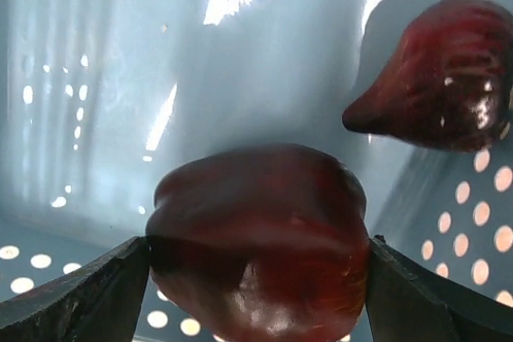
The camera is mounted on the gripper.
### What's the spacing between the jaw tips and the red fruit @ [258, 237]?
approx 3 cm

